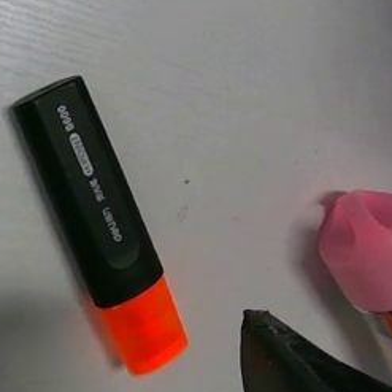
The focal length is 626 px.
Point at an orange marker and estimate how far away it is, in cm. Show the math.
Location: (95, 216)
Edge pixels: (44, 87), (157, 368)
Size in pixels = sqrt((157 - 44)^2 + (368 - 87)^2) = 303 px
Physical size ≈ 10.4 cm
Depth = focal length * physical size / size in pixels = 626 * 10.4 / 303 = 21.5 cm
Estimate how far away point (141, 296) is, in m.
0.212
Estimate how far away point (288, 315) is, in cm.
27.3
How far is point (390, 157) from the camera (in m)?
0.279
